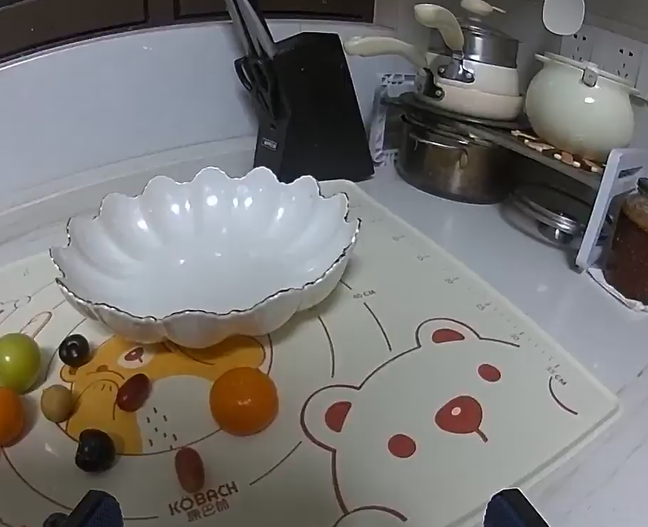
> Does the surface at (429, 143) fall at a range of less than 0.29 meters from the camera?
Nope.
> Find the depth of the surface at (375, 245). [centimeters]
51.2 centimeters.
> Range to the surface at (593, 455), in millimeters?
272 millimeters.
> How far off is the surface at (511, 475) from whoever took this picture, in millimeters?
256 millimeters.
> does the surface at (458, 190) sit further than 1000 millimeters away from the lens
Nope.
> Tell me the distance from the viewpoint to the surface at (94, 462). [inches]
9.1 inches.
